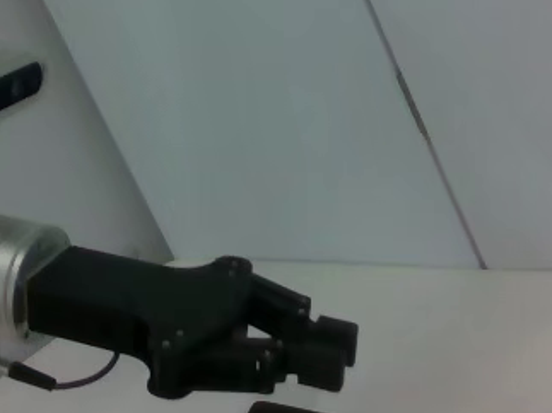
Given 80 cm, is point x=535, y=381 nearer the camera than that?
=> yes
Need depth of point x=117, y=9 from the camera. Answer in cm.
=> It's about 85.4 cm away.
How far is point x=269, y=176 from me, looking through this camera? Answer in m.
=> About 0.837 m from the camera.
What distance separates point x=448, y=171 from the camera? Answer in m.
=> Roughly 0.706 m.
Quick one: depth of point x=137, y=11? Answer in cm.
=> It's 83.6 cm away.
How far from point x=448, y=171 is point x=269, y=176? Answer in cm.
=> Approximately 17.8 cm.
